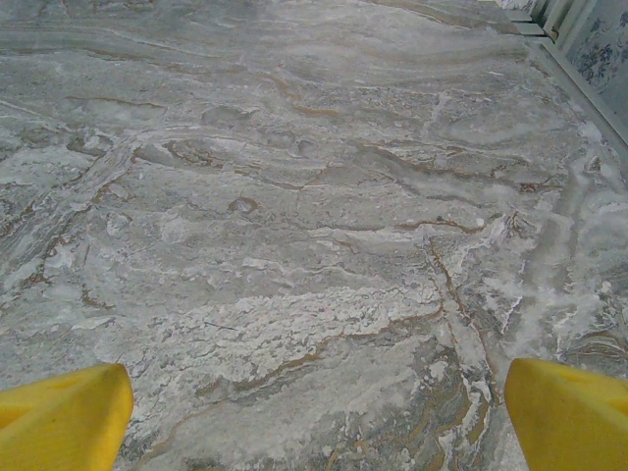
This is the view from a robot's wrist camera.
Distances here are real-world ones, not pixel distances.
- How far is the spot at <38, 287> to the spot at <458, 440>?
- 18.3cm.
- How far is the spot at <130, 426> to the spot at <291, 99>?
- 20.9cm.
- How far is the spot at <245, 275> to the spot at <419, 204>?
- 10.0cm.
- Could you figure out which of the spot at <130, 426> and the spot at <245, 275> is farther away?
- The spot at <245, 275>.
- Find the depth of the spot at <295, 34>.
- 31.5cm.
- How much distance separates the camera from the spot at <419, 204>?
- 20.7cm.
